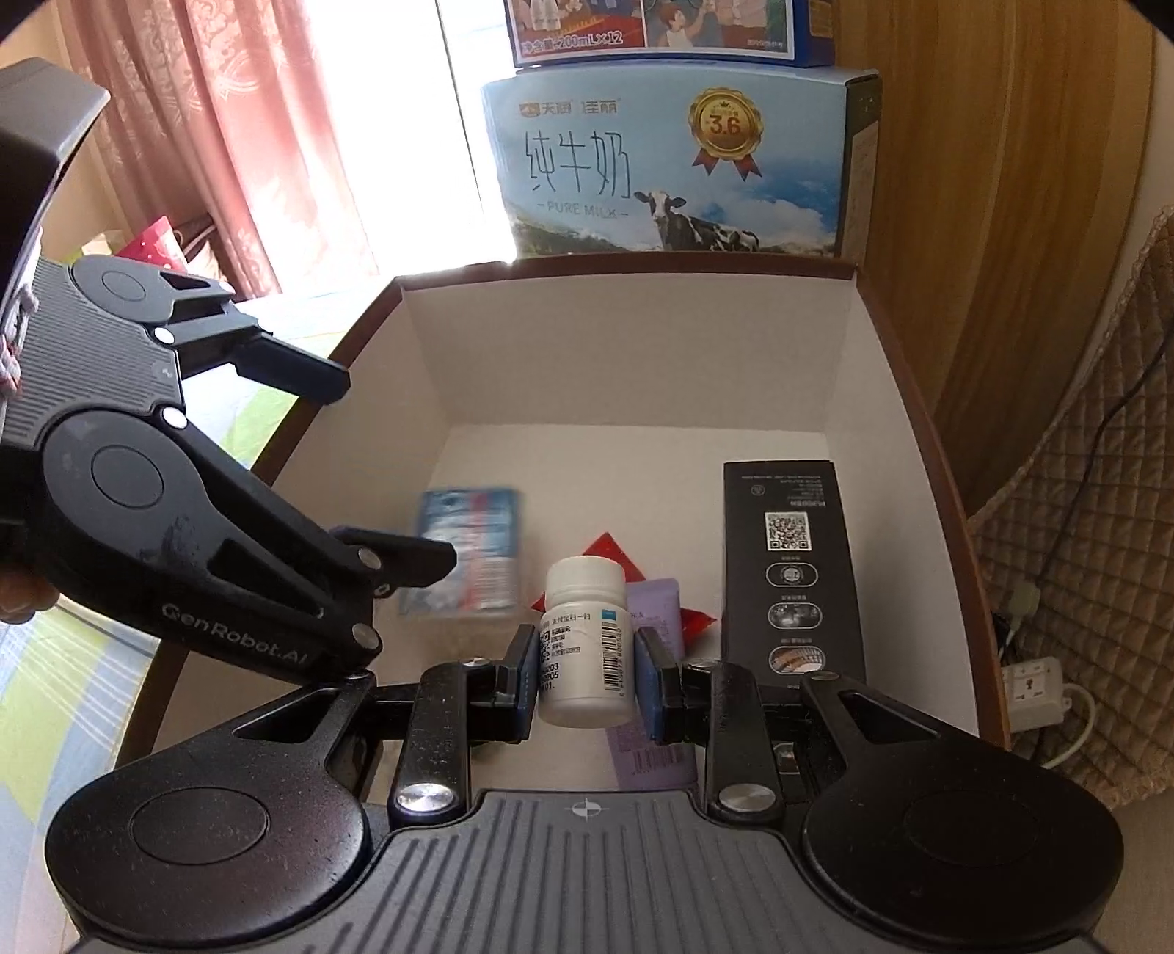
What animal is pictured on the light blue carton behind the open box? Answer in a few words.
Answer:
A black and white cow
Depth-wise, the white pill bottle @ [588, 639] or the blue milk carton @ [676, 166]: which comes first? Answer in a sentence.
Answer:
Comparing the white pill bottle @ [588, 639] and the blue milk carton @ [676, 166], the smaller distance from the camera belongs to the white pill bottle.
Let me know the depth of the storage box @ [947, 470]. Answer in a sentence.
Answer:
The camera sees the storage box @ [947, 470] at a depth of 5.6 in.
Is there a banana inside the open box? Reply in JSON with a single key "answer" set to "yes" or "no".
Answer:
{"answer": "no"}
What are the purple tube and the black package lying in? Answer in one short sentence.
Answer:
They are lying in an open box with a white inside and a brown rim.
